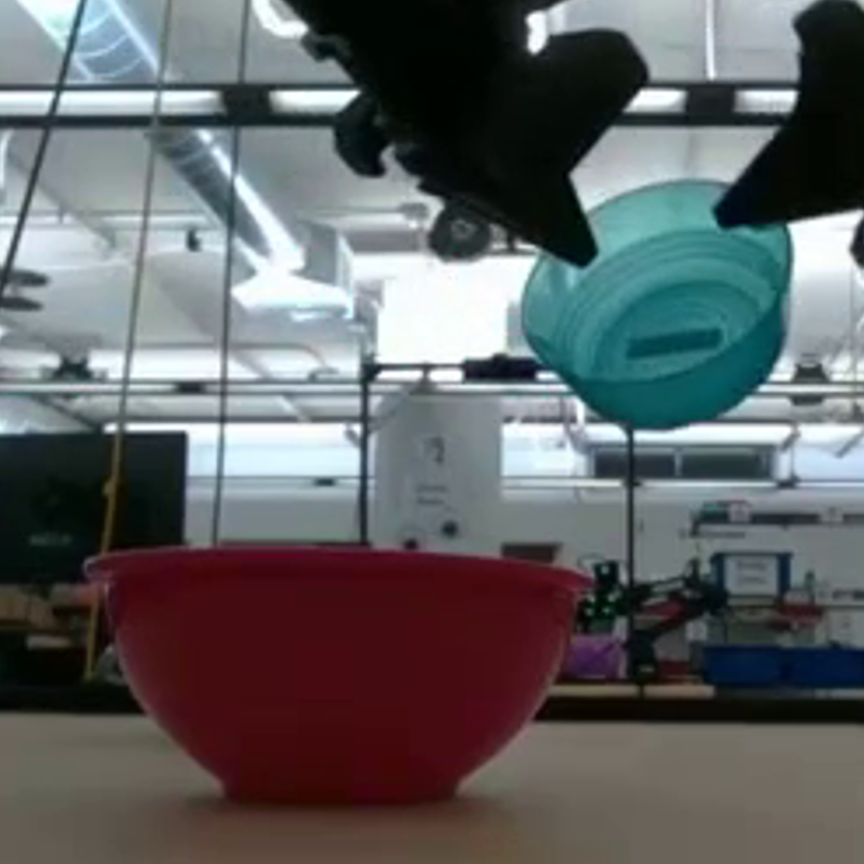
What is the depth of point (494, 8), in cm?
43.6
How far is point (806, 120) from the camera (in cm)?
43.9
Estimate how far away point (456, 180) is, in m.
0.488
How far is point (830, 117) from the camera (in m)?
0.382
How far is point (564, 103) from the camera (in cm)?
39.3
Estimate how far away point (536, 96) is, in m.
0.392
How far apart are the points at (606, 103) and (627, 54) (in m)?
0.018
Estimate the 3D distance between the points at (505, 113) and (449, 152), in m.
0.095
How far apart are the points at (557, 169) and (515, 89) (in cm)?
3.4
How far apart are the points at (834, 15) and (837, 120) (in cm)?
3.3
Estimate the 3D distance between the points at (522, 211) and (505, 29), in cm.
7.1
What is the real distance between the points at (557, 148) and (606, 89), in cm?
2.8
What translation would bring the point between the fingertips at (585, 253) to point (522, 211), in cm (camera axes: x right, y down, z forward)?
-2.7, -0.7, -4.2
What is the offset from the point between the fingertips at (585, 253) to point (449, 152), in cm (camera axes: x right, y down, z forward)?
-5.8, -3.4, -3.6
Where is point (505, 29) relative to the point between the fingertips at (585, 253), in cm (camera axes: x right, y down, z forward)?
-3.2, -6.6, -8.1
